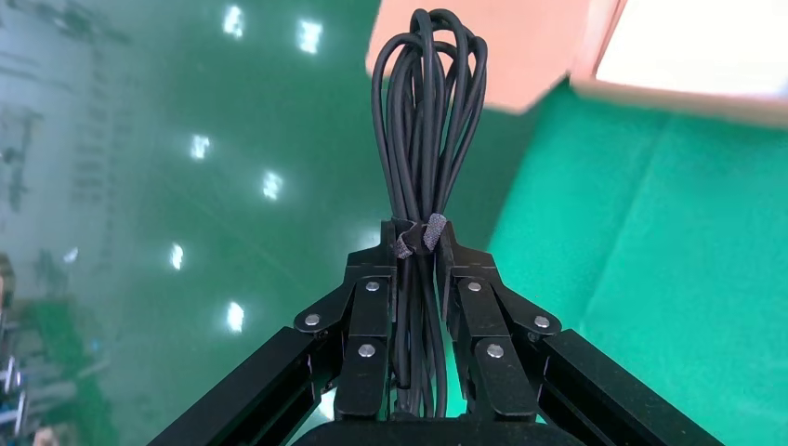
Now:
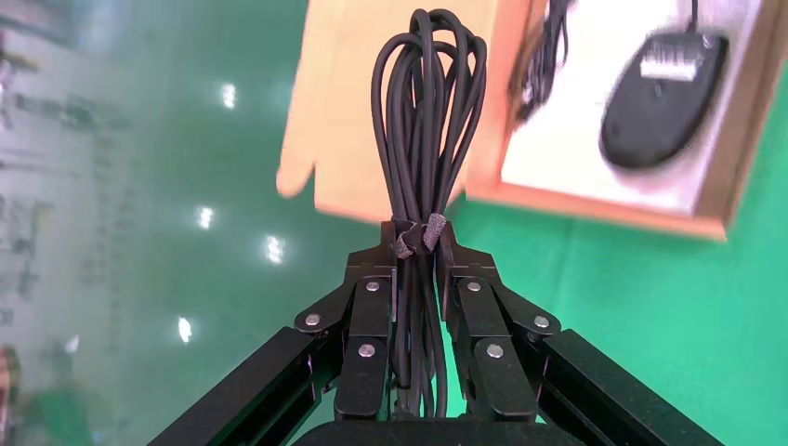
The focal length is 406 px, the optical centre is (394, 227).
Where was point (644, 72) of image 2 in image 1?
out of view
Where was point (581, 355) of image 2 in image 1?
on the gripper
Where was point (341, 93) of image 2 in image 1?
out of view
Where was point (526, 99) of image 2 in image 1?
out of view
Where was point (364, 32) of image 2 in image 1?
out of view
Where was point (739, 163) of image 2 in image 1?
out of view
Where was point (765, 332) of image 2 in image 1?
out of view
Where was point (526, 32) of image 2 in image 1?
out of view
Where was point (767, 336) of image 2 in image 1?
out of view
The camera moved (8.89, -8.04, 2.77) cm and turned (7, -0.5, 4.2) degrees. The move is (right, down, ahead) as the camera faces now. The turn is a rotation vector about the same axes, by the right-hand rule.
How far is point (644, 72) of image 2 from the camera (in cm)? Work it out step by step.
Same point in image 1: out of view, so can't triangulate
Estimated depth ≈ 30.6 cm
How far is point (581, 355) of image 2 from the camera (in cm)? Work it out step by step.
Same point in image 1: it moves with the camera, so can't triangulate
Estimated depth ≈ 9.7 cm
